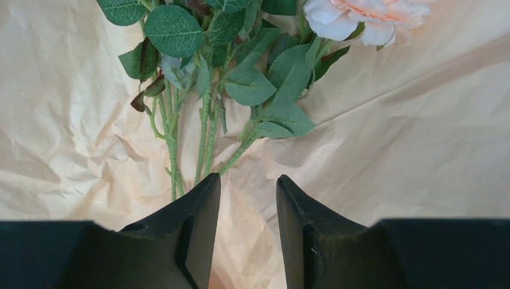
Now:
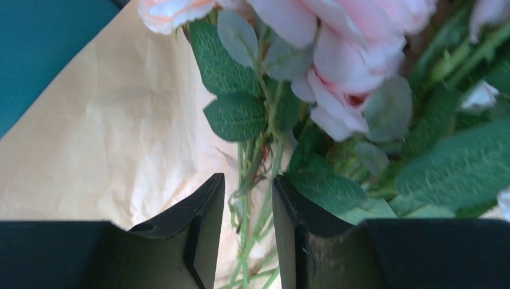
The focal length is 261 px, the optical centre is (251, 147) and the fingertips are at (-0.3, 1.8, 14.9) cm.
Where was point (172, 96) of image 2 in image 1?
[94, 18]
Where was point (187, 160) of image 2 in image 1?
[119, 83]
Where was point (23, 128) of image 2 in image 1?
out of view
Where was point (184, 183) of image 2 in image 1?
[119, 106]
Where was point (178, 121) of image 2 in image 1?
[105, 45]
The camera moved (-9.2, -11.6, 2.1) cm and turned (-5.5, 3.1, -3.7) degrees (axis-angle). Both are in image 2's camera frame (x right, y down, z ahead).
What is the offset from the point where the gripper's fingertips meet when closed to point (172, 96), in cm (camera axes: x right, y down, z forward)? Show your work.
In image 1: (94, 18)
Lens distortion: small
Corrected for the turn = (94, 18) rotated by (5.5, -3.1, 3.7) degrees = (75, -32)
Shift in y = -32 − 96 = -128 px
Pixels from centre = -32 − 147 = -179 px
Depth = (focal length × move down − pixels from centre × move ahead) ÷ shift = (261 × (-11.6) − (-179) × 2.1) ÷ (-128) = (-3027.6 − (-375.9)) ÷ (-128) = -2651.7 ÷ (-128) = 20.7 cm
Right of the camera = (x − centre x) × depth ÷ focal length = (172 − 251) × 20.7 ÷ 261 = -6.3 cm
Down from the camera = (y − centre y) × depth ÷ focal length = (96 − 147) × 20.7 ÷ 261 = -4.0 cm
Offset = (right, down, depth) − fingertips = (-6.3, -4.0, 20.7) − (-0.3, 1.8, 14.9) = (-6.0, -5.8, 5.8) cm
Between the fingers? no
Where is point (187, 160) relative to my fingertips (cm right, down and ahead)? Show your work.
In image 1: (119, 83)
Lens distortion: small
Corrected for the turn = (119, 83) rotated by (5.5, -3.1, 3.7) degrees = (102, 44)
Shift in y = 44 − 160 = -116 px
Pixels from centre = 44 − 147 = -103 px
Depth = (focal length × move down − pixels from centre × move ahead) ÷ shift = (261 × (-11.6) − (-103) × 2.1) ÷ (-116) = (-3027.6 − (-216.3)) ÷ (-116) = -2811.3 ÷ (-116) = 24.2 cm
Right of the camera = (x − centre x) × depth ÷ focal length = (187 − 251) × 24.2 ÷ 261 = -5.9 cm
Down from the camera = (y − centre y) × depth ÷ focal length = (160 − 147) × 24.2 ÷ 261 = 1.2 cm
Offset = (right, down, depth) − fingertips = (-5.9, 1.2, 24.2) − (-0.3, 1.8, 14.9) = (-5.6, -0.6, 9.3) cm
Between the fingers? no
